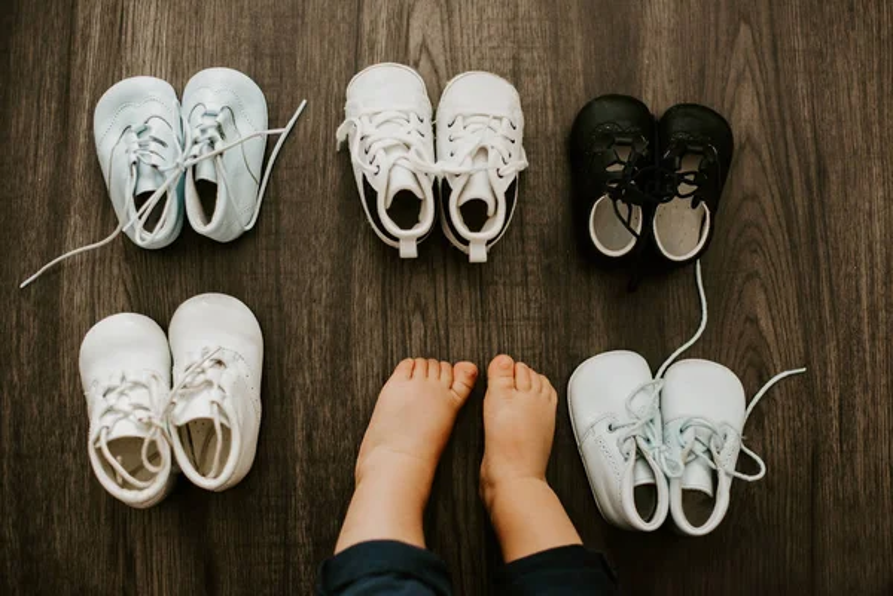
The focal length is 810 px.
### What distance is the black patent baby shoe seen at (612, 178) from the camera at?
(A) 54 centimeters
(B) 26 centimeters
(A) 54 centimeters

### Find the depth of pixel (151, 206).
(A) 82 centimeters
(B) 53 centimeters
(B) 53 centimeters

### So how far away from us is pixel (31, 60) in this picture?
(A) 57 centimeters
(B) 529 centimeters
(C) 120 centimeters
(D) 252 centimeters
(A) 57 centimeters

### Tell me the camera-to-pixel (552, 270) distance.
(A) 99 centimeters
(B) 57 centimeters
(B) 57 centimeters

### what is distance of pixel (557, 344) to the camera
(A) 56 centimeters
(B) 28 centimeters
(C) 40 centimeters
(A) 56 centimeters

